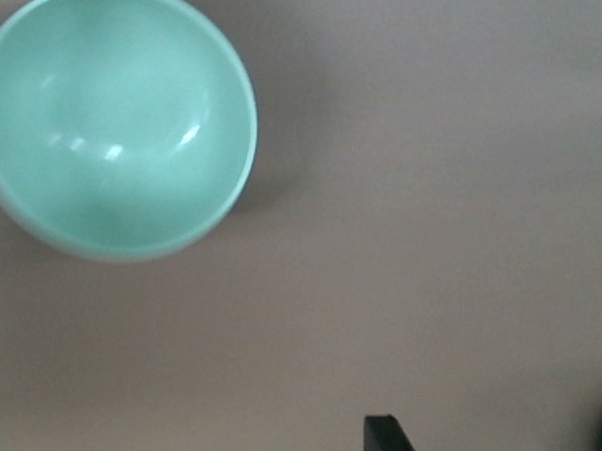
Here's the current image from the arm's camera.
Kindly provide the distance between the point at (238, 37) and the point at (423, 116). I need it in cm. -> Straight line: 10.7 centimeters.
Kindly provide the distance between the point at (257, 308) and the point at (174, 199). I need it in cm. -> Straight line: 9.7 centimeters.
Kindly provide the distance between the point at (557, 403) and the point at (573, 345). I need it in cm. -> Straight line: 4.6 centimeters.
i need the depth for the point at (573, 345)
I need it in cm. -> 41.4 centimeters, roughly.
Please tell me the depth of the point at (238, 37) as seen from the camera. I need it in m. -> 0.312 meters from the camera.
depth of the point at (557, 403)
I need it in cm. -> That's 43.4 centimeters.
